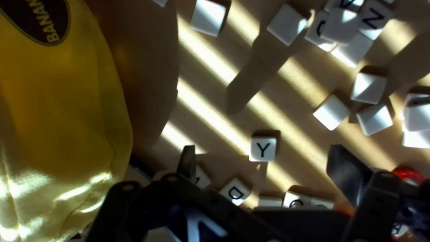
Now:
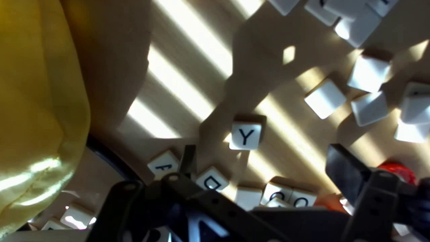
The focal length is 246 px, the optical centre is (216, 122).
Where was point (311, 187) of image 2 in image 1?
[327, 194]
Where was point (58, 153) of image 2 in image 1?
[110, 168]
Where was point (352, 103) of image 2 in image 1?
[356, 114]
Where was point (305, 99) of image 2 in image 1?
[314, 114]
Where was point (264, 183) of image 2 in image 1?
[283, 191]
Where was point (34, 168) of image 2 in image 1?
[92, 180]
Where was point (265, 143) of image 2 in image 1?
[281, 155]
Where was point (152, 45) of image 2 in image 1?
[180, 77]
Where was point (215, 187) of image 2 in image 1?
[238, 197]
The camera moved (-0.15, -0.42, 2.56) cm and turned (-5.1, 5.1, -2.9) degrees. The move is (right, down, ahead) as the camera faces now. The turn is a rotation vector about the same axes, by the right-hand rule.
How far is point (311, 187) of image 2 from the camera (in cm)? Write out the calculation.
Same point in image 1: (327, 194)
Lens distortion: small
Without the rotation = (327, 194) rotated by (5.1, -5.1, 2.9) degrees = (297, 173)
Shift in x = 297 - 311 = -14 px
Pixels from centre = 297 - 216 = 81 px
Depth = (focal length * move right - pixels from centre * move ahead) / shift = (246 * (-0.15) - 81 * 2.56) / (-14) = (-36.9 - 207.36) / (-14) = -244.26 / (-14) = 17.4 cm
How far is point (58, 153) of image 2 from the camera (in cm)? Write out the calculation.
Same point in image 1: (110, 168)
Lens distortion: small
Without the rotation = (110, 168) rotated by (5.1, -5.1, 2.9) degrees = (83, 141)
Shift in x = 83 - 58 = 25 px
Pixels from centre = 83 - 216 = -133 px
Depth = (focal length * move right - pixels from centre * move ahead) / shift = (246 * (-0.15) - (-133) * 2.56) / 25 = (-36.9 - (-340.48)) / 25 = 303.58 / 25 = 12.1 cm
